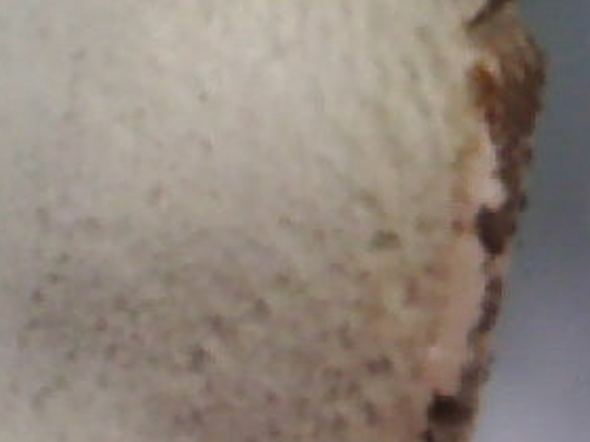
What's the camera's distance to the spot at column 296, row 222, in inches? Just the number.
4.8
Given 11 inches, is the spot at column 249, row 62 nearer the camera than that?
yes
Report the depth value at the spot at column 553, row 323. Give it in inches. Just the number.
5.7
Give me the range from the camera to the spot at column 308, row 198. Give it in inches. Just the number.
4.8
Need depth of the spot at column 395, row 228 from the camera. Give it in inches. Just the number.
4.6
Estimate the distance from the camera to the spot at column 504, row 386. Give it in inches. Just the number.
5.8
